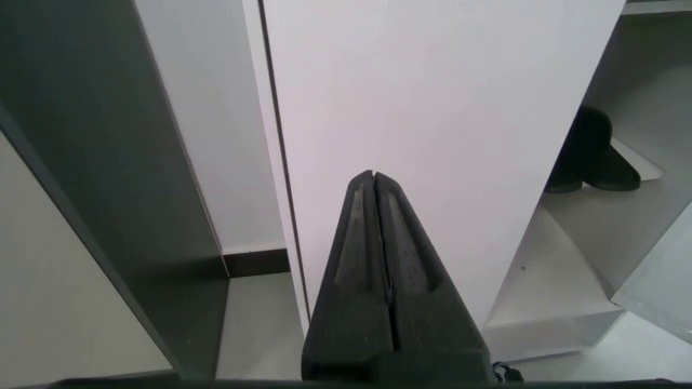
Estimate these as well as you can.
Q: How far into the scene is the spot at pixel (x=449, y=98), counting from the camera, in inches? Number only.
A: 10.6
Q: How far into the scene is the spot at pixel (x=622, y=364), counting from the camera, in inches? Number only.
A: 23.8
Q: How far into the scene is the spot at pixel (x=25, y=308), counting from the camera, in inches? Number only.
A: 13.9
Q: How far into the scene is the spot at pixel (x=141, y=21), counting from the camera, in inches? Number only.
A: 17.1
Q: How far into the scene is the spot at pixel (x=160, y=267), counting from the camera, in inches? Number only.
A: 17.2
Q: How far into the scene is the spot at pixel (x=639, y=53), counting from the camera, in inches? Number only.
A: 18.6
